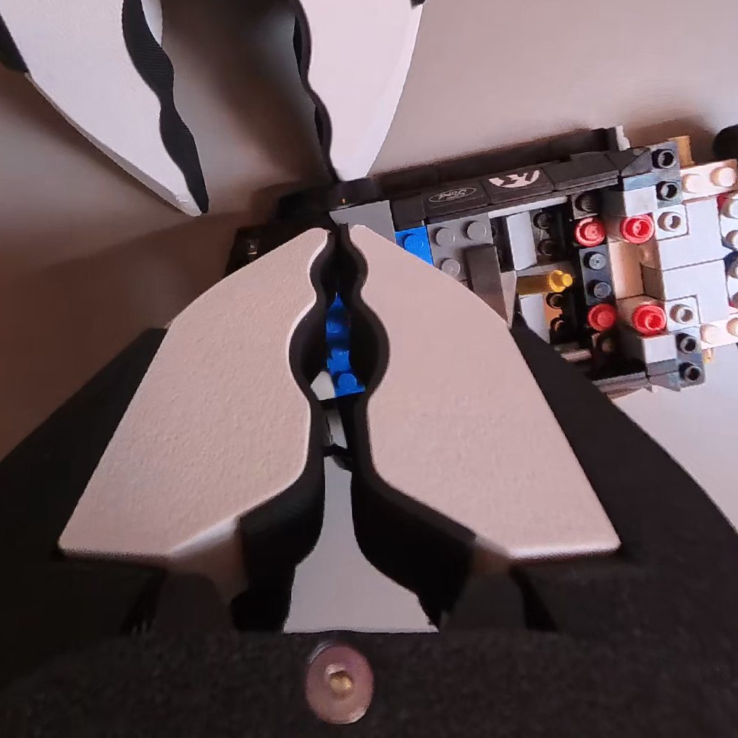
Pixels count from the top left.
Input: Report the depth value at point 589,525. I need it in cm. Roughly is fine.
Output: 7 cm
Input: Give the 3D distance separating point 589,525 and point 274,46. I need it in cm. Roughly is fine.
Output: 14 cm
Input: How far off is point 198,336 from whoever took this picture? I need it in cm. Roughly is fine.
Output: 9 cm
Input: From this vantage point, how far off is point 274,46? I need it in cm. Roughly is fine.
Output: 15 cm
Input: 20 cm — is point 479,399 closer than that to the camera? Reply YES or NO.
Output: YES
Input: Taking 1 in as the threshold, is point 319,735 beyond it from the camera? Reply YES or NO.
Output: YES
